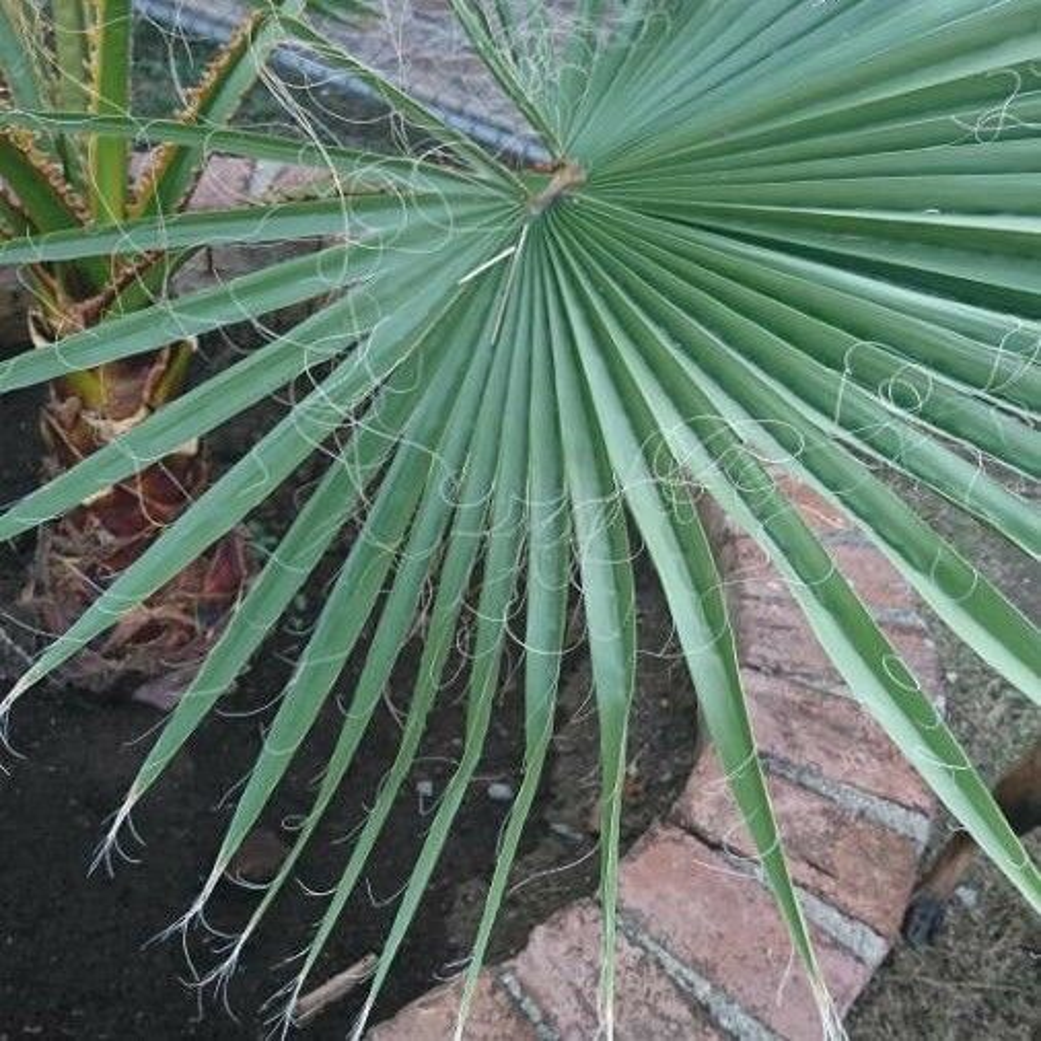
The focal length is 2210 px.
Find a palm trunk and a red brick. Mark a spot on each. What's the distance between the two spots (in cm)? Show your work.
Palm trunk: at (128, 535), depth ≈ 196.4 cm
Red brick: at (811, 844), depth ≈ 179.0 cm
Difference across the image ≈ 63.4 cm
Depth difference = 196.4 − 179.0 = 17.4 cm
Total distance = √(difference across the image² + depth difference²) = √(63.4² + 17.4²) = 65.7 cm
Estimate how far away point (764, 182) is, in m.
1.590
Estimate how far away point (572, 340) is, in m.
1.606
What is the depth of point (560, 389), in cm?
158.3
